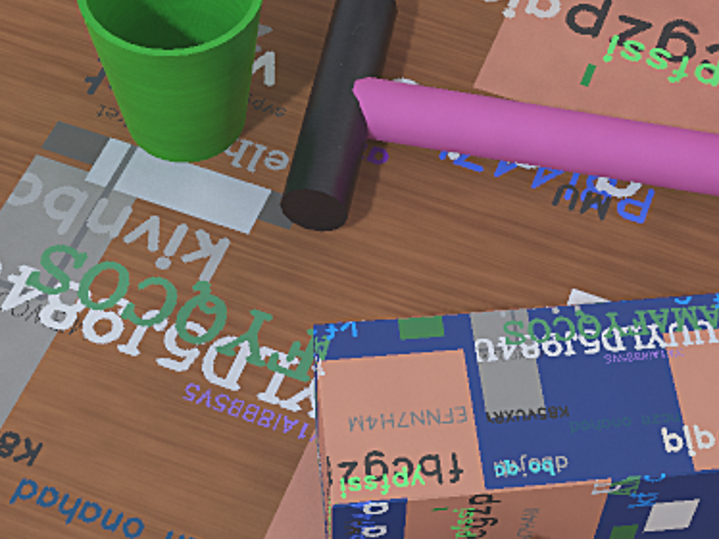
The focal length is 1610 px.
For this image, determine the depth of the cup at (173,10). Answer in inches. Just the number.

25.7

Tell me how far into the scene pixel (335,472) sits, measured from the camera. Answer in inches. Just the number.

19.4

Is pixel (362,387) set back farther from the camera than the hammer at (635,153)? Yes or no?

no

Not the pixel distance, the real one: how far is pixel (362,387) from the cup at (173,10)? Answer in inches. Just the number.

8.5

distance the hammer at (635,153) and pixel (577,299)
Answer in inches. Just the number.

2.5

is pixel (646,128) nearer to camera compared to pixel (546,324)
Yes or no?

no

i need the depth for pixel (385,60)
Answer in inches. Just the number.

26.4

